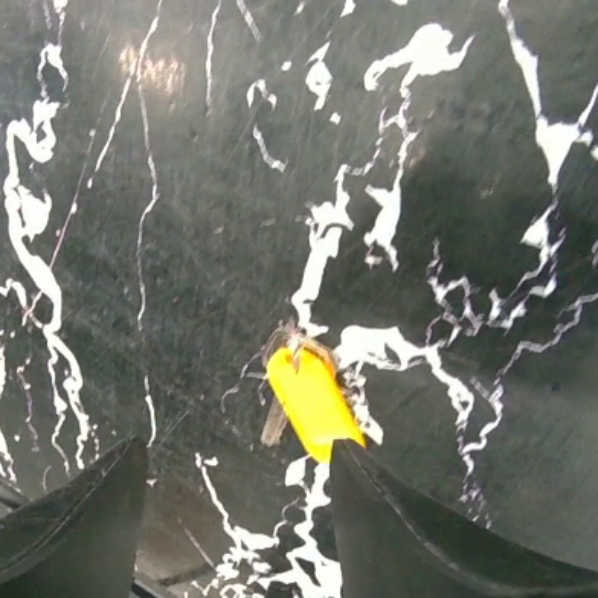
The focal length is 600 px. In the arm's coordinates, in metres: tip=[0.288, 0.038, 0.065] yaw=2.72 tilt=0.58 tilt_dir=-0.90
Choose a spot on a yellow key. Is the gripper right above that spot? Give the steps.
Yellow key: at (305, 388)
Spot straight below the gripper: (324, 352)
Gap right in the picture: about -0.003 m
Gap up in the picture: about -0.012 m
Picture right, in the arm's axes = (cos(yaw), sin(yaw)) = (cos(2.72), sin(2.72)) = (-0.912, 0.409)
Picture up, in the arm's axes = (-sin(yaw), cos(yaw)) = (-0.409, -0.912)
Move = gap right * picture right + gap up * picture up = -0.003 * (-0.912, 0.409) + (-0.012) * (-0.409, -0.912) = (0.008, 0.010) m
New position = tip + move = (0.288, 0.038) + (0.008, 0.010) = (0.296, 0.048) m
Length of the move = sqrt(0.008^2 + 0.010^2) = 0.013 m
Lined up (within 0.02 m)? 0.013 < 0.02, so yes
